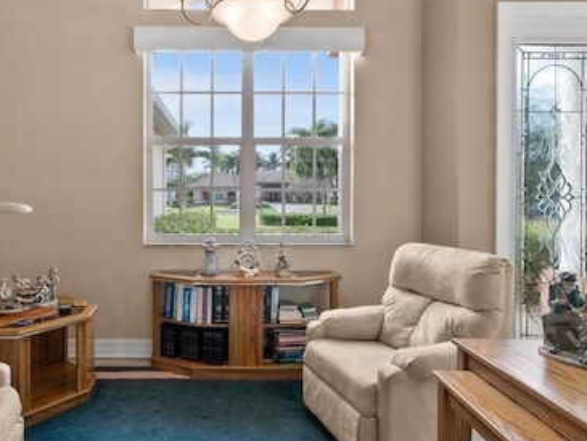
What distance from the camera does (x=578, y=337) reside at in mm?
1899

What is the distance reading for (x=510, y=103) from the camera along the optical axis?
3.36 meters

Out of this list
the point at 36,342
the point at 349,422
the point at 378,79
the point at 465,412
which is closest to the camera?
the point at 465,412

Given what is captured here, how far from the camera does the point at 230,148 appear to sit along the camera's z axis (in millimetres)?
3755

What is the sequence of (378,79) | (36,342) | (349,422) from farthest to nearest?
1. (378,79)
2. (36,342)
3. (349,422)

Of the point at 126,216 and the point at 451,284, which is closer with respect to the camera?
the point at 451,284

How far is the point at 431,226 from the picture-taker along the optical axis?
12.1 feet

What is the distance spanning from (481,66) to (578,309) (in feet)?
6.56

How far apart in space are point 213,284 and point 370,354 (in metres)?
1.18

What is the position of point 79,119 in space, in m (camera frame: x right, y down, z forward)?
(-1.75, -0.82, 3.40)

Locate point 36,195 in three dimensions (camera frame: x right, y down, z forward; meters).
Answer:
(-2.10, -0.20, 3.37)

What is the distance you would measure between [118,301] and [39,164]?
129 cm

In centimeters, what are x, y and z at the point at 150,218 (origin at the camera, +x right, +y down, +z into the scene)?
(-122, -2, 365)

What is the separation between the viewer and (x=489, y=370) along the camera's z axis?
1907 mm

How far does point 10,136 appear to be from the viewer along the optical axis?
3.30 m

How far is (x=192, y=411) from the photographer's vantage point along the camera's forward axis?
2830 millimetres

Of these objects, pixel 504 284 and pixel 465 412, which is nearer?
pixel 465 412

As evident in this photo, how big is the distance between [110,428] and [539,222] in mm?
3158

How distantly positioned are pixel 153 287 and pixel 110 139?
4.10ft

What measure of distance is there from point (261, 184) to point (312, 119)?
70cm

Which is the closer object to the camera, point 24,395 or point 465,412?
point 465,412

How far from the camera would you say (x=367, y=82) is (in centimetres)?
375

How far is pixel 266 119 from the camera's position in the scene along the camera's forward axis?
3.78 meters
